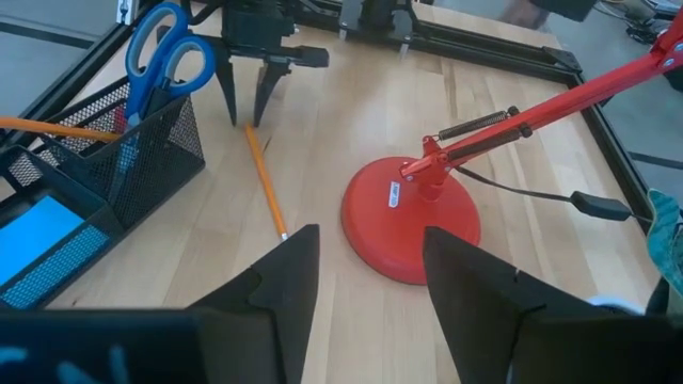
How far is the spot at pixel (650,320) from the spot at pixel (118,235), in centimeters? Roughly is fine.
35 centimeters
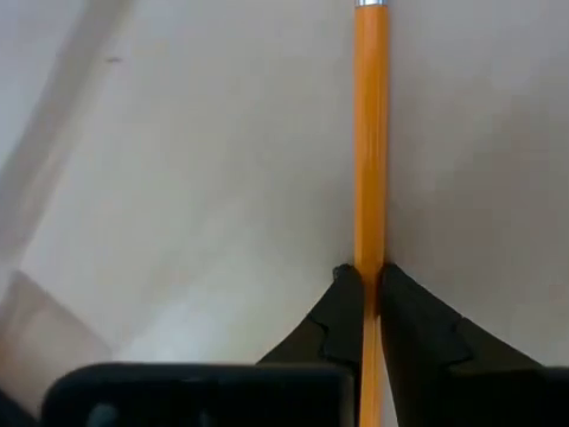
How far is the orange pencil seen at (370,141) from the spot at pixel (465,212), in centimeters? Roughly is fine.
3 centimeters
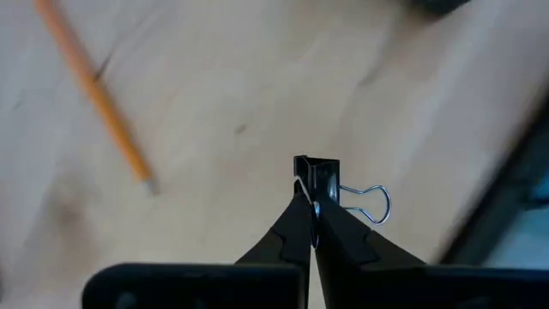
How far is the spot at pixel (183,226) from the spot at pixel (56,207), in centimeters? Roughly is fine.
8 centimeters
